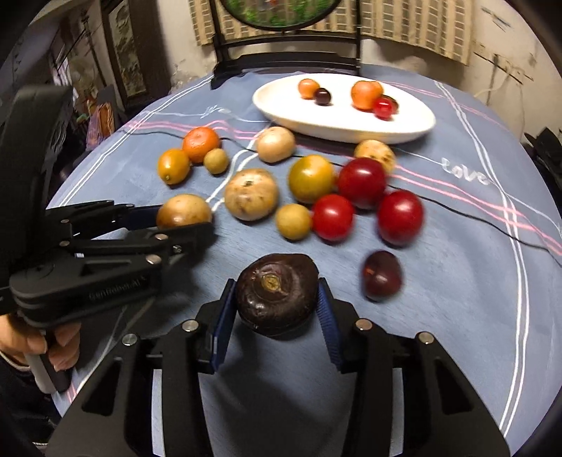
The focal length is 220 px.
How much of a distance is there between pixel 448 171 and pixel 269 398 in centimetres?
26.8

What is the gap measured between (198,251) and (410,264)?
0.160 meters

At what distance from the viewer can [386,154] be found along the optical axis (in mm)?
165

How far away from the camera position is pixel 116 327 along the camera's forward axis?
0.395 feet

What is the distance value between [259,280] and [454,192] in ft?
0.681

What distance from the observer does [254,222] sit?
172mm

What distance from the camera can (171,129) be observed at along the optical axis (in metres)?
0.296

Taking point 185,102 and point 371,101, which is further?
point 185,102

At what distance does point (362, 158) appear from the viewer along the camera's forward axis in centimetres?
15.1

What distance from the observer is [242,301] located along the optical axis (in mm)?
104

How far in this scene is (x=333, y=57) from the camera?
363mm

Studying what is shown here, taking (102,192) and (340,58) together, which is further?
(340,58)

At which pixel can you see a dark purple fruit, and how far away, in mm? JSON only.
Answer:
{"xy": [278, 294], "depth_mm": 104}

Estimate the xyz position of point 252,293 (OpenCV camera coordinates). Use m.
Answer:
(-0.013, 0.032, 0.105)

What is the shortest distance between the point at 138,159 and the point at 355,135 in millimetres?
295

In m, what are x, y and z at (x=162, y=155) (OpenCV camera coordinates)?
(-0.125, -0.080, 0.200)

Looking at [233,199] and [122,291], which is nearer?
[122,291]

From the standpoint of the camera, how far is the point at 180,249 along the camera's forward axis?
4.94 inches
